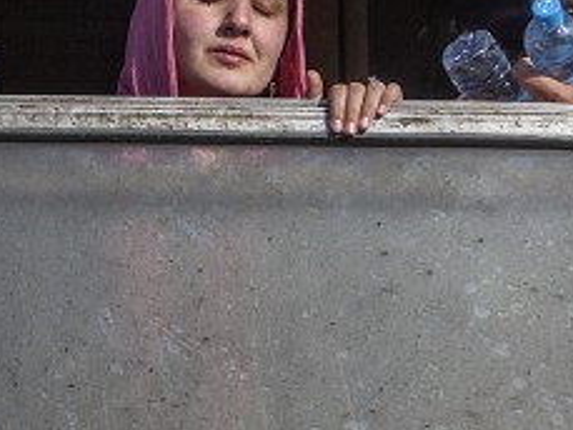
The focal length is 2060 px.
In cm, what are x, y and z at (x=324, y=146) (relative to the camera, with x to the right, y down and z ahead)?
(4, -7, 224)

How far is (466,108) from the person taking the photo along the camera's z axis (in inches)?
88.5

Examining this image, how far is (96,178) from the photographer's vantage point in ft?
7.25

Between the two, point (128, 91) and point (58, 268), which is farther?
point (128, 91)

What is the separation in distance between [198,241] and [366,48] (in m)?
1.38

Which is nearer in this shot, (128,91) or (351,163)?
(351,163)

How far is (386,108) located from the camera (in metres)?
2.25

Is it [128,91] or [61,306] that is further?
[128,91]

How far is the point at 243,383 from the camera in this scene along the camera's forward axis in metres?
2.15

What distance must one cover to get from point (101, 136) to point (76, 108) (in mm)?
41

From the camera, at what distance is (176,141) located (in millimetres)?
2230

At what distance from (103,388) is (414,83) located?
1.48 metres

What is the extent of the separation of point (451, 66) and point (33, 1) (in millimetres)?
1027

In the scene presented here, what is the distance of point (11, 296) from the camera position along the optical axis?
2168 millimetres

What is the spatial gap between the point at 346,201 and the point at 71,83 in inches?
54.7

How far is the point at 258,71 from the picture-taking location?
278 centimetres

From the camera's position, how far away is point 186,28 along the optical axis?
111 inches

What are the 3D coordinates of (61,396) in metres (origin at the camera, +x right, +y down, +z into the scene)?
(-0.23, 0.19, 2.13)

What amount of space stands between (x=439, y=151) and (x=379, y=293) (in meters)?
0.18

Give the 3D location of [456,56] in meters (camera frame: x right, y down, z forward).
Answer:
(0.22, -0.21, 2.73)

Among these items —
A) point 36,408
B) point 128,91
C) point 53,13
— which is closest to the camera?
point 36,408

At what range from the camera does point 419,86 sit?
3.49 metres

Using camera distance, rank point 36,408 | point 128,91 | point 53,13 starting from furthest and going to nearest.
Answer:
point 53,13 > point 128,91 > point 36,408
